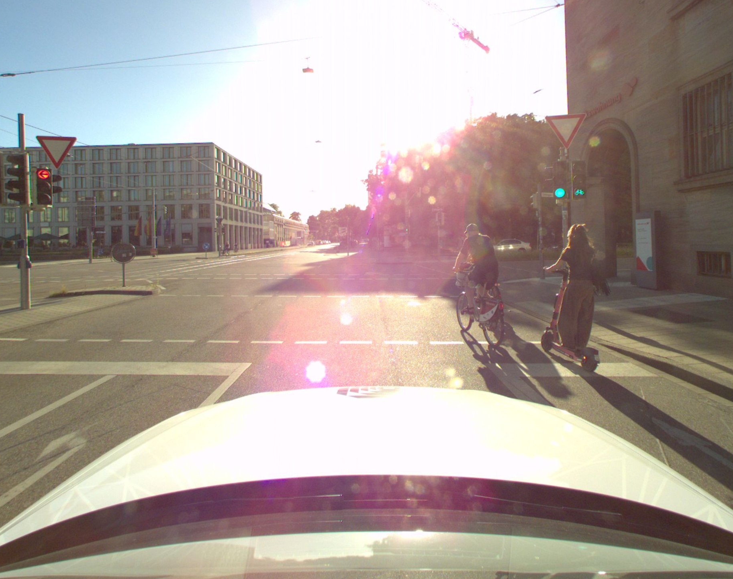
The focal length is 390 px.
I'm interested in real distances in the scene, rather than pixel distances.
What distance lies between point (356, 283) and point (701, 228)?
9.90m

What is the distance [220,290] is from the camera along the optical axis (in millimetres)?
12515

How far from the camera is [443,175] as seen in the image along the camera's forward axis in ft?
137

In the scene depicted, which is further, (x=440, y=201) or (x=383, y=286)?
(x=440, y=201)

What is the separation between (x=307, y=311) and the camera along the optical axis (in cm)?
882

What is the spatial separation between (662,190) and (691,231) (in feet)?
4.48

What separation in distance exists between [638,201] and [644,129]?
188 centimetres

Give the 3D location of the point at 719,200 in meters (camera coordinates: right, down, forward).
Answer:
(7.46, -1.88, 8.13)

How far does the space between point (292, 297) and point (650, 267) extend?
9.33 m

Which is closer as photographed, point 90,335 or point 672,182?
point 90,335

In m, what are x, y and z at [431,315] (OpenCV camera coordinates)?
(1.34, 0.51, 8.25)

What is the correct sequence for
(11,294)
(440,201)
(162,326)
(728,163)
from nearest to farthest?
(162,326)
(728,163)
(11,294)
(440,201)

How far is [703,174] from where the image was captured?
341 inches

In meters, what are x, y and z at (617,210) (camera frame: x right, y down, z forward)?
(8.66, -2.72, 13.35)

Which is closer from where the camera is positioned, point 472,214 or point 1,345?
point 1,345

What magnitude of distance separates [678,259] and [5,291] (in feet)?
66.5

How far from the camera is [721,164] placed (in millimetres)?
8196

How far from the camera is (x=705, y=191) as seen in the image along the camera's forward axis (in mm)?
8412

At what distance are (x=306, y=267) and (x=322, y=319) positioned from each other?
14.3m

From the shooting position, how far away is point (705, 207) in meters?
8.47

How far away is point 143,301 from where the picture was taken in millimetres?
10235

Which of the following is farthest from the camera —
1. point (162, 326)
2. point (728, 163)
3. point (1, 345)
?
point (728, 163)

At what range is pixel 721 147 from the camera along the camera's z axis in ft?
26.8
